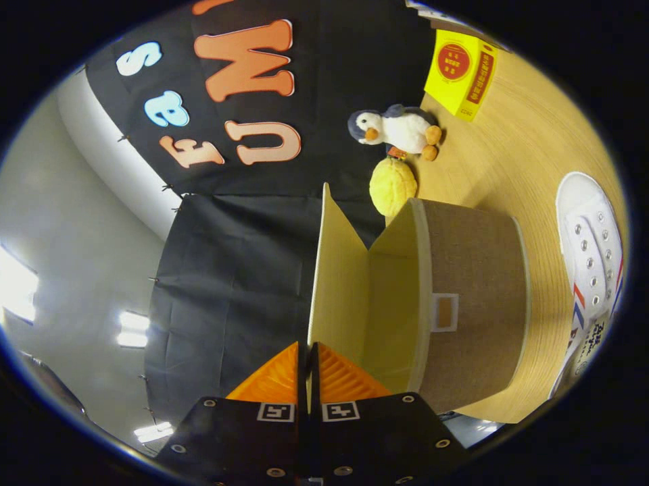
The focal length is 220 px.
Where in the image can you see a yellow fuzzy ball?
[393,185]

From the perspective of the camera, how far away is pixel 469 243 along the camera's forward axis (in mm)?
194

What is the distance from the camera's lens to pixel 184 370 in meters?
0.849

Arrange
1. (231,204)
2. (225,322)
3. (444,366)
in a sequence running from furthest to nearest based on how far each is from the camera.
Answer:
1. (231,204)
2. (225,322)
3. (444,366)

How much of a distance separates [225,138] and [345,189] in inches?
25.01

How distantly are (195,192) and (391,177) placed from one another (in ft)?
3.946

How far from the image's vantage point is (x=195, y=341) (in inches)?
36.15

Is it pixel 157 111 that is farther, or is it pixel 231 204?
pixel 231 204

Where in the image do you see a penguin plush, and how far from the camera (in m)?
[396,128], 0.411 m

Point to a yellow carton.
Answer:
(461, 70)

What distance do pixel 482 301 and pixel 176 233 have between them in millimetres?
1432

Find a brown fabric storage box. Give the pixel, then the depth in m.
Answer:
[474,298], 0.170 m

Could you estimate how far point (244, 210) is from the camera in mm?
1181

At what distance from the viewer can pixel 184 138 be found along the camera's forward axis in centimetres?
75.1

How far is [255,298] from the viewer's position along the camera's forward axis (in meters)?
1.017

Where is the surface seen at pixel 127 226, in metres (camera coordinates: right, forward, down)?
(-2.380, 1.903, -0.271)

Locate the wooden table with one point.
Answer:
[515,169]

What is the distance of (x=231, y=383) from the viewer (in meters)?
0.847

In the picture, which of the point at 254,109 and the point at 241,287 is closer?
the point at 254,109

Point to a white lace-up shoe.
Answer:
[593,250]

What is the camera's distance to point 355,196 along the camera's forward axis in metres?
1.118

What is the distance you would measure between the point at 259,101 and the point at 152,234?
270.6cm

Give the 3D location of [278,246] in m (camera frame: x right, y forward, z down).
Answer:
(-0.236, 1.117, 0.021)
